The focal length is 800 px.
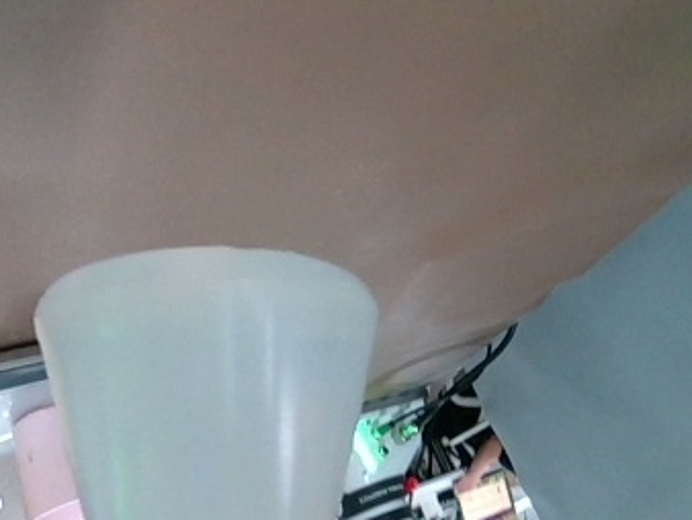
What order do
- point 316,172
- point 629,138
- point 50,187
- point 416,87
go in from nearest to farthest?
1. point 50,187
2. point 416,87
3. point 316,172
4. point 629,138

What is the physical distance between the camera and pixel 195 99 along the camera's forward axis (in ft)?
1.397

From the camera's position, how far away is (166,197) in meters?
0.497

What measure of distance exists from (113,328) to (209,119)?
33.4 cm

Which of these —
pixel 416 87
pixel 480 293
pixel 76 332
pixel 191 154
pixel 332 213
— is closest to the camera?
pixel 76 332

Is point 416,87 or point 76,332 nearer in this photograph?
point 76,332

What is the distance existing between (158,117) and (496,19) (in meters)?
0.207

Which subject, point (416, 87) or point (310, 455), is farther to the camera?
point (416, 87)

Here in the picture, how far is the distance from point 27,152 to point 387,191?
0.297m

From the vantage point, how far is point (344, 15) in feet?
1.389

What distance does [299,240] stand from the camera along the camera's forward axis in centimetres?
63.6

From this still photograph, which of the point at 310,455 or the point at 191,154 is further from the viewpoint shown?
the point at 191,154

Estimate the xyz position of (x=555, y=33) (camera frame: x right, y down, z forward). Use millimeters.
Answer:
(131, -142, 530)

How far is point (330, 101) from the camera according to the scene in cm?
48.4

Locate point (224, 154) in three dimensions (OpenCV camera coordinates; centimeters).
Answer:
(-7.5, -6.3, 48.4)

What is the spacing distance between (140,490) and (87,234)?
390mm

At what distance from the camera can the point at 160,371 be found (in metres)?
0.125

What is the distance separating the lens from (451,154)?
2.031ft

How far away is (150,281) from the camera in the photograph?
12.7cm

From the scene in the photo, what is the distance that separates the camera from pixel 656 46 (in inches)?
23.89

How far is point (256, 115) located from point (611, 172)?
454 millimetres

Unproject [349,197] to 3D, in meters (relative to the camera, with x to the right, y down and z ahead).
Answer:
(0.001, -0.046, 0.606)
